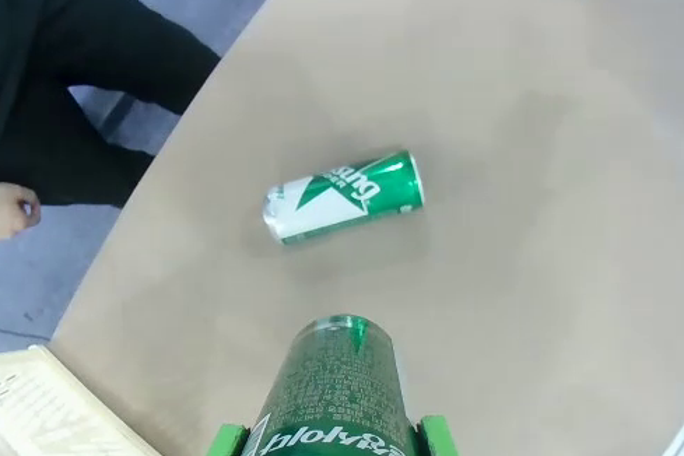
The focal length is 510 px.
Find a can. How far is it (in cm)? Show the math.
Location: (376, 188)
Edge pixels: (265, 218), (419, 177)
Size in pixels = √((419 − 265)² + (218 − 177)²) = 159 px
Physical size ≈ 13.3 cm
Distance from the camera = focal length × physical size / size in pixels = 510 × 13.3 / 159 = 42.7 cm
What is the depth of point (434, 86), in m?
0.437
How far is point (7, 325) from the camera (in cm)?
161.1
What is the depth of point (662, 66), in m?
0.379
